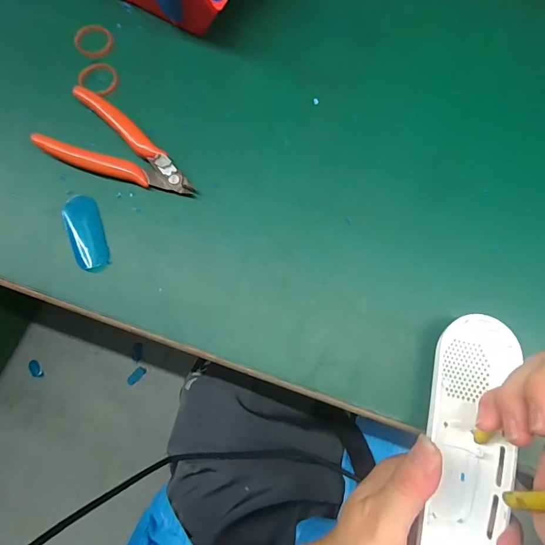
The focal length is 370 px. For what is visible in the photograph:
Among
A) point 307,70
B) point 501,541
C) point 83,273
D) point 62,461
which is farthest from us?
point 62,461

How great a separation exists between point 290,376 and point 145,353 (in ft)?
2.845

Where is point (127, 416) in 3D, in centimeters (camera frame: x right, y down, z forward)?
(-38.3, 38.1, 96.7)

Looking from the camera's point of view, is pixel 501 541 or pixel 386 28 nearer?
pixel 501 541

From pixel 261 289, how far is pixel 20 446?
1.093 metres

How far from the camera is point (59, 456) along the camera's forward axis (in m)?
0.979

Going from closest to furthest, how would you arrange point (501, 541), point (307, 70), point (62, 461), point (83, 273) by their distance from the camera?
point (501, 541) < point (83, 273) < point (307, 70) < point (62, 461)

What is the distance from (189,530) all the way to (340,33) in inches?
19.00

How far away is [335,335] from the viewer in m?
0.251

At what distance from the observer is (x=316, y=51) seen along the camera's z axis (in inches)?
11.38

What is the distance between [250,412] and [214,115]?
0.316 meters

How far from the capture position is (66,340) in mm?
1020

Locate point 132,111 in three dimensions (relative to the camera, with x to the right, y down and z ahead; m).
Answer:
(-0.108, -0.124, 0.281)

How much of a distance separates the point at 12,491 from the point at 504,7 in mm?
1359

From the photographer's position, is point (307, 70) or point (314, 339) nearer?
point (314, 339)

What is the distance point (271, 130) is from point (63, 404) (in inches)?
41.49

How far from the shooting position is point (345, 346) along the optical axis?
24.9cm

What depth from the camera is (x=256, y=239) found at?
0.874 ft

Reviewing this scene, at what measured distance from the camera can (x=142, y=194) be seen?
0.887 ft

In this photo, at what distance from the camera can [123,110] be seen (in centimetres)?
28.0

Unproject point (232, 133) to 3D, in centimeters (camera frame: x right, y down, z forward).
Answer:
(-3.1, -10.7, 27.9)

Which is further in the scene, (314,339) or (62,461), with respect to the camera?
(62,461)

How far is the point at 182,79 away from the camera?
0.965 feet
